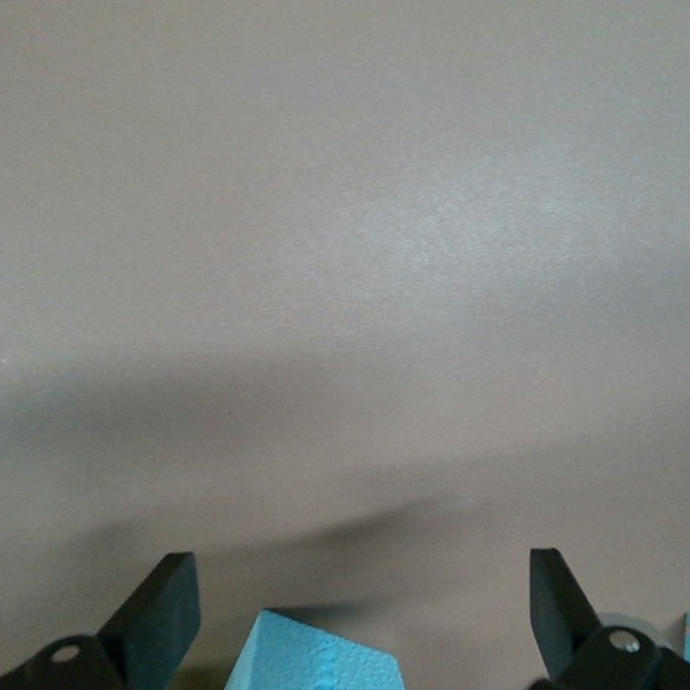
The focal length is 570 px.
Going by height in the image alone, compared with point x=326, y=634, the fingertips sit higher.
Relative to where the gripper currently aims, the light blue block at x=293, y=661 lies 2.7 cm left and 5.1 cm down.
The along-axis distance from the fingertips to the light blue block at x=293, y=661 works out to 2.6 cm.
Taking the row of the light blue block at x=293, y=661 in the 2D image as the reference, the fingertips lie above it.
